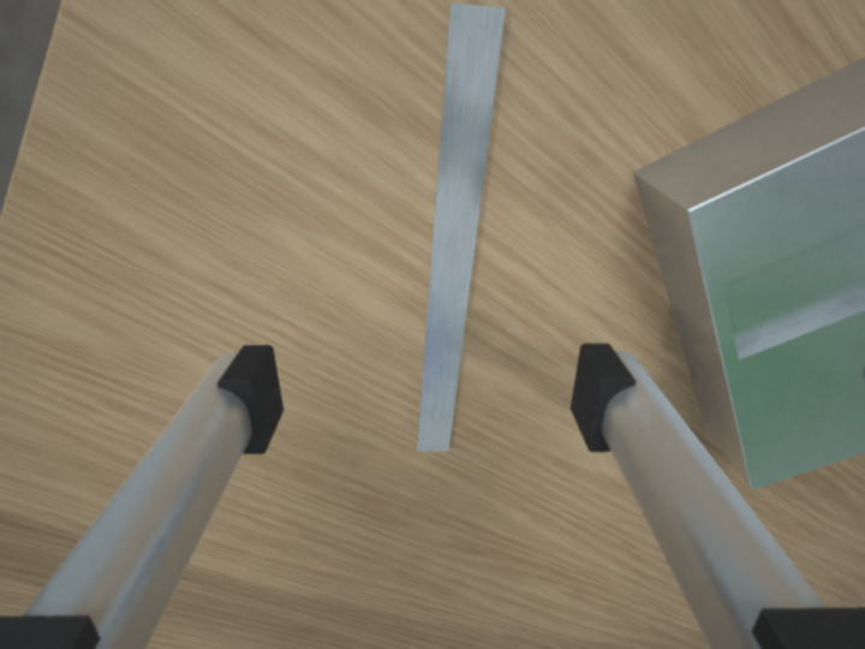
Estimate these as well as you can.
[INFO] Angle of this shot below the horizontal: 56 deg
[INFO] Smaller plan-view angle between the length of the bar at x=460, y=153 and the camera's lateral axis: 86 deg
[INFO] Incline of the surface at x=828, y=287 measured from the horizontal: 0 deg
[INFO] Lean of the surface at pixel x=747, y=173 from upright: 1 deg
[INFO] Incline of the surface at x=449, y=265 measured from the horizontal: 0 deg
